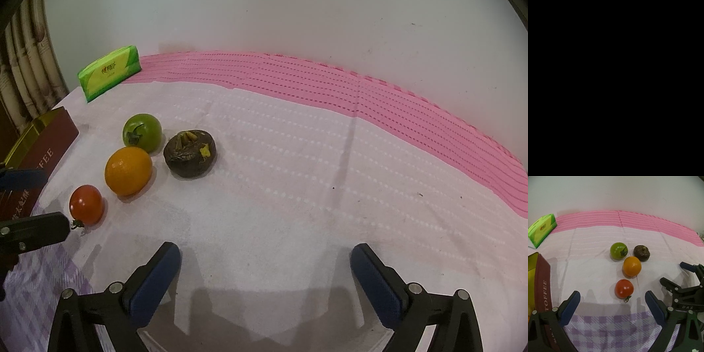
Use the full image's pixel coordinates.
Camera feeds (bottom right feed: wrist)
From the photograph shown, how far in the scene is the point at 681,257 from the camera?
0.715 feet

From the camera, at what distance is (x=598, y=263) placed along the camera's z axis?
17.4 cm

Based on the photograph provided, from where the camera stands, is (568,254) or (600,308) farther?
(568,254)

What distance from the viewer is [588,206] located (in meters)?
0.300

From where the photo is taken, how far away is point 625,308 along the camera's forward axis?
0.131 m

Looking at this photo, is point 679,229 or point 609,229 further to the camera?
point 679,229

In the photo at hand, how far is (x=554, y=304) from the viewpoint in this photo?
0.380 feet

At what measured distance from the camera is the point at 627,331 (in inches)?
4.20

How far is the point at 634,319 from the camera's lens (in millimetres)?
120

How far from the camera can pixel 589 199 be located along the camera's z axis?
27.1 centimetres

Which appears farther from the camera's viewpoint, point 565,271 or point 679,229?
point 679,229

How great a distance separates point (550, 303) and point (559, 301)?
0.022 meters

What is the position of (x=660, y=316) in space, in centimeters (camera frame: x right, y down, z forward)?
(4.6, 5.2, 6.2)

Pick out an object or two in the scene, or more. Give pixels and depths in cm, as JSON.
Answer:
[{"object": "green tomato", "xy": [619, 250], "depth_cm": 16.1}, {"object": "round orange fruit", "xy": [631, 266], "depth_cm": 14.5}, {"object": "round red tomato", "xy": [624, 288], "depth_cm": 12.5}, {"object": "open gold-lined toffee tin", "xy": [543, 278], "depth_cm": 11.4}, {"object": "dark brown wrinkled fruit", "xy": [641, 253], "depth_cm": 17.6}]

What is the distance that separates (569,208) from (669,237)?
457 millimetres

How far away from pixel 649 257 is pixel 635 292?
3.87 inches

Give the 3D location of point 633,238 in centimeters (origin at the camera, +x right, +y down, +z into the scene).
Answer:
(5.2, -7.3, 23.0)

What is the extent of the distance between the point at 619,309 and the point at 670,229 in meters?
0.394
